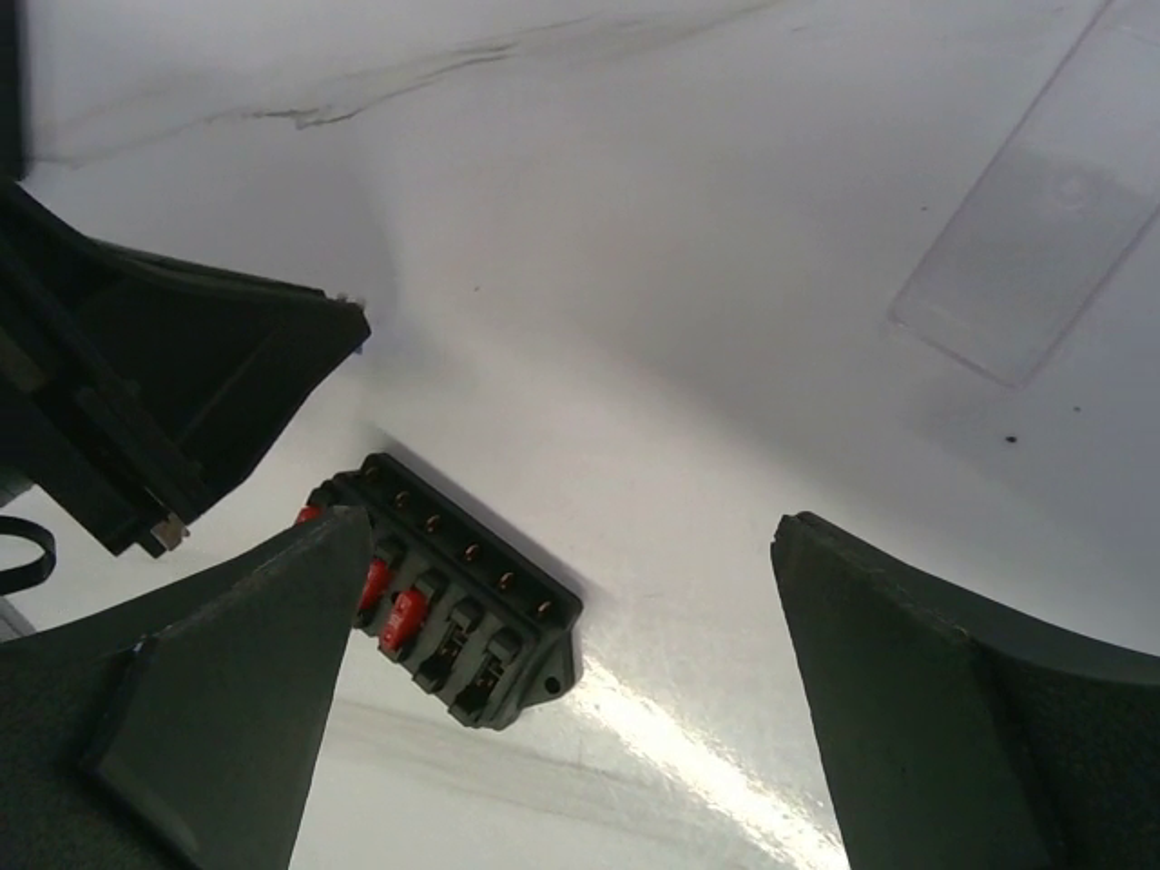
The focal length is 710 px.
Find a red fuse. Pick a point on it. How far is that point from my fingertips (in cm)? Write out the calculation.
Where the fingertips would meet: pixel (558, 526), depth ≈ 14.9 cm
Red fuse: pixel (408, 611), depth ≈ 21.3 cm
Forward = object depth − fingertip depth = 21.3 − 14.9 = 6.4 cm
Right of the fingertips ≈ -4.7 cm
Down from the fingertips ≈ 3.4 cm
Straight-line distance = √(forward² + right² + down²) = √(6.4² + (-4.7)² + 3.4²) = 8.6 cm
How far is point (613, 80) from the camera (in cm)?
22.7
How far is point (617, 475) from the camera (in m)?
0.227
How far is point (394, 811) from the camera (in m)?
0.260
